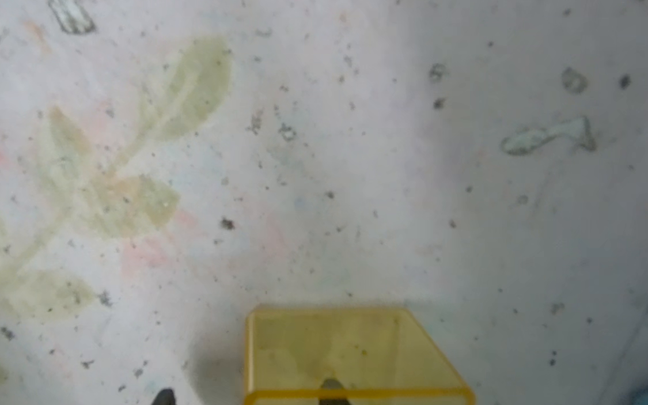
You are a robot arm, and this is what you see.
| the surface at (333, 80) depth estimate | 8.8 cm |
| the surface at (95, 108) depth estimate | 7.8 cm |
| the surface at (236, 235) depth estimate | 9.4 cm |
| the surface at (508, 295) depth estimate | 11.4 cm |
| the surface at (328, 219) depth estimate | 9.7 cm |
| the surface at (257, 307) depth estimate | 10.1 cm |
